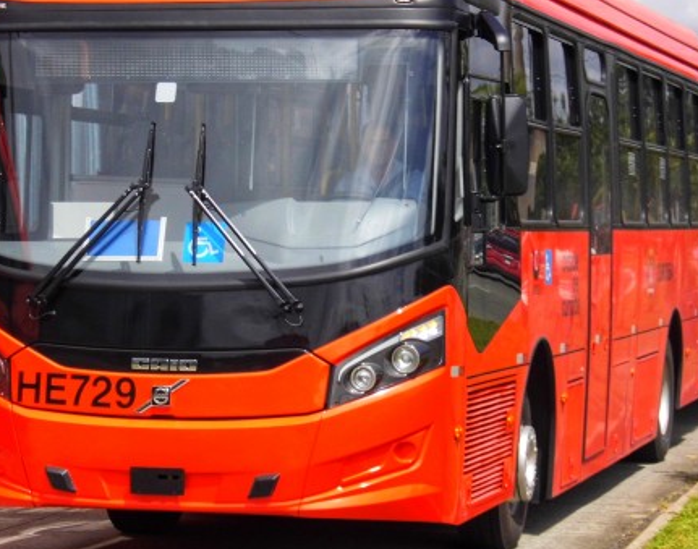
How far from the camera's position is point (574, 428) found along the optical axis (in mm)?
12005

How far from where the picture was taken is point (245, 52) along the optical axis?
937 centimetres

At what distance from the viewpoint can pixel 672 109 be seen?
51.4ft

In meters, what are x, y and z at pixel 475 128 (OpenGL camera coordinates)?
(0.61, 0.71, -9.67)

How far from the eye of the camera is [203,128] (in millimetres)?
9326

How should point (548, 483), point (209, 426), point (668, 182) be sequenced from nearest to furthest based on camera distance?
point (209, 426) → point (548, 483) → point (668, 182)

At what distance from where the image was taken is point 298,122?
365 inches

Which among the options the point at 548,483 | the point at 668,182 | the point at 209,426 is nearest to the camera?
the point at 209,426

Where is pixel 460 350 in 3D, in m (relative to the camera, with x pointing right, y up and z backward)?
(0.53, -0.36, -9.37)

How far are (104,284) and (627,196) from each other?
5.50 m

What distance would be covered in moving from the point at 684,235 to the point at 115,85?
7.52 metres

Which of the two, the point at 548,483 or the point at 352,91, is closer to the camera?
the point at 352,91

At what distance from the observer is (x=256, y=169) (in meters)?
9.22

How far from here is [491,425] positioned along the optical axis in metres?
10.1

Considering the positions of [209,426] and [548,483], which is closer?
[209,426]

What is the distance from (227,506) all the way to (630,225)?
18.2 feet

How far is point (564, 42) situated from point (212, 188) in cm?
357

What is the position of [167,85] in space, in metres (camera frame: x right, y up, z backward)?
(-0.86, 0.89, -9.41)

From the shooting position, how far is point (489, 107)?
31.7 feet

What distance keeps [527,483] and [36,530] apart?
2992 millimetres

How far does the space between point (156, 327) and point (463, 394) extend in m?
1.50

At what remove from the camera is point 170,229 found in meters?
9.21

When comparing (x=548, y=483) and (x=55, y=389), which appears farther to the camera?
(x=548, y=483)
